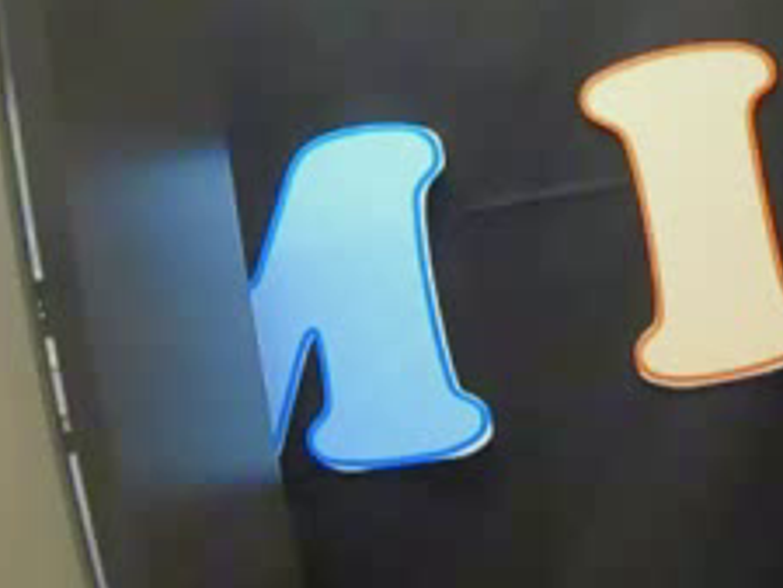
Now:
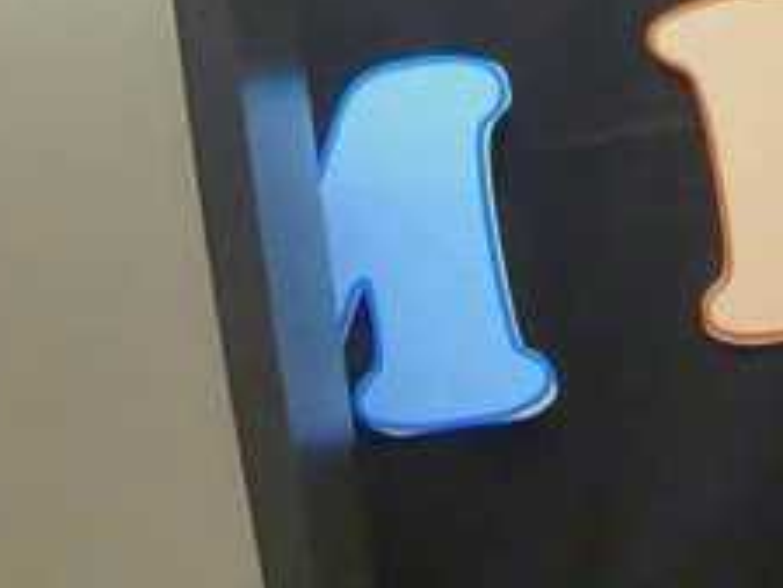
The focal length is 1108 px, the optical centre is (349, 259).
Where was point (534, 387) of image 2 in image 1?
[472, 428]
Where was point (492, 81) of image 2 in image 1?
[429, 146]
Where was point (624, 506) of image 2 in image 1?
[560, 540]
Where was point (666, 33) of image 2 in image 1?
[598, 93]
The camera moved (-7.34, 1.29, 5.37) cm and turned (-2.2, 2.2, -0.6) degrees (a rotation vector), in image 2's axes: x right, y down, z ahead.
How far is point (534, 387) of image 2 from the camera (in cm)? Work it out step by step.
Match in image 1: (472, 428)
Lens distortion: too large to triangulate
Depth ~ 76.9 cm
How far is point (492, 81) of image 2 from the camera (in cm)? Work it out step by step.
Match in image 1: (429, 146)
Lens distortion: too large to triangulate
Depth ~ 75.3 cm
